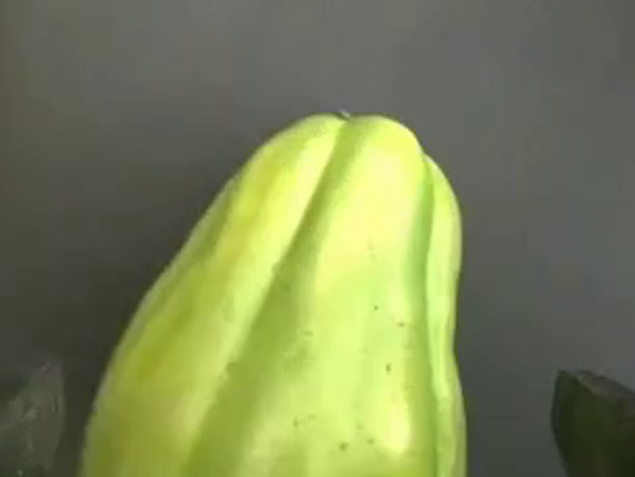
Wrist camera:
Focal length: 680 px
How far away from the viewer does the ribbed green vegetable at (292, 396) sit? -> 0.097 m.
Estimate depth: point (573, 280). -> 0.168 m.
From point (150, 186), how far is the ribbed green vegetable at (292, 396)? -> 0.072 m.
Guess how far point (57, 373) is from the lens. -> 0.103 m.
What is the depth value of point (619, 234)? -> 0.169 m.
